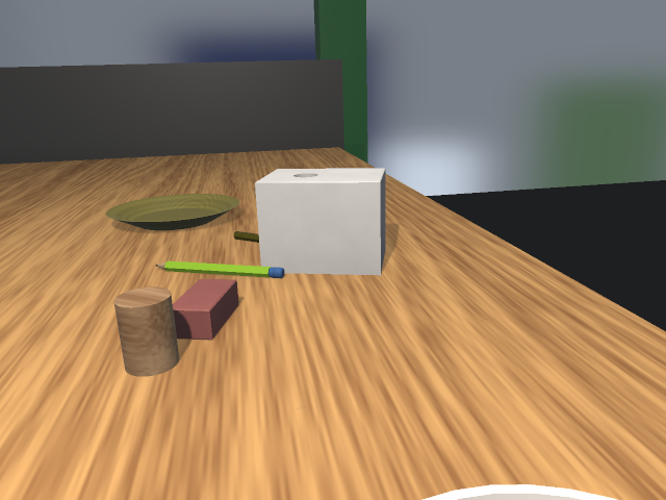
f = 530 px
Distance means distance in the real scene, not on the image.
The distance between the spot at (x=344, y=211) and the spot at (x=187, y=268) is 0.13 meters.
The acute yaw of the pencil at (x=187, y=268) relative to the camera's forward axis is 75 degrees.
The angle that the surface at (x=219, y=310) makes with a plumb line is 1 degree.
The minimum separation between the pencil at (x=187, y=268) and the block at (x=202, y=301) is 0.05 meters.
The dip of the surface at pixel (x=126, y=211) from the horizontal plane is 29 degrees.
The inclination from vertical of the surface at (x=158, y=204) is 62 degrees.
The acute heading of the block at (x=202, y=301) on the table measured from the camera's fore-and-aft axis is 8 degrees.
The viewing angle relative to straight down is 73 degrees.
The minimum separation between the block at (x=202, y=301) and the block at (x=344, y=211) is 0.06 meters.
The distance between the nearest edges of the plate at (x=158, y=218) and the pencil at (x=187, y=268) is 0.10 meters.
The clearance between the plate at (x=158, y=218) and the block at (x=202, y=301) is 0.18 meters.
